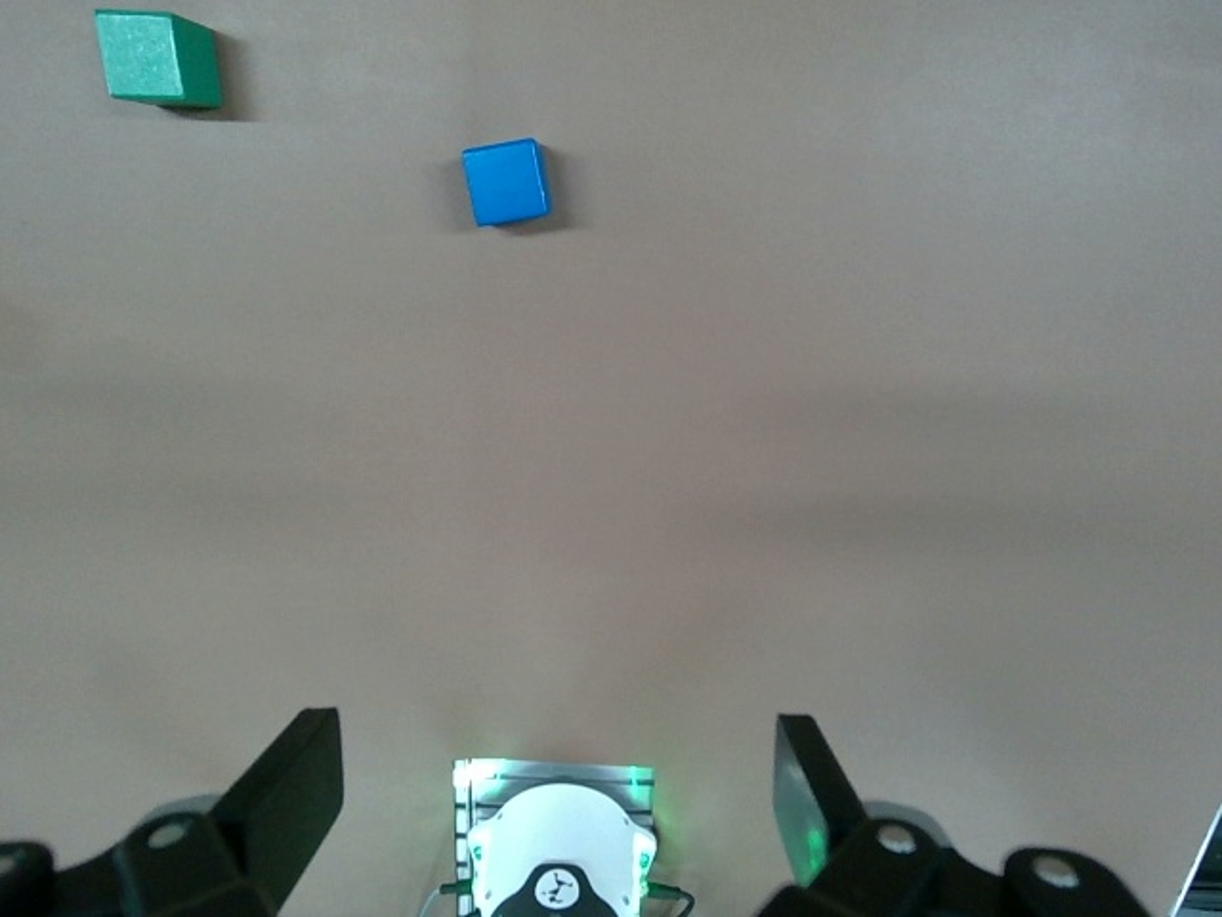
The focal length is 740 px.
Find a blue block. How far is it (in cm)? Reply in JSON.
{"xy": [506, 172], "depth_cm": 49.2}
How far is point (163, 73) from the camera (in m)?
0.47
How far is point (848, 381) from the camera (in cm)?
58.7
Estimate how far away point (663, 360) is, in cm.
58.2
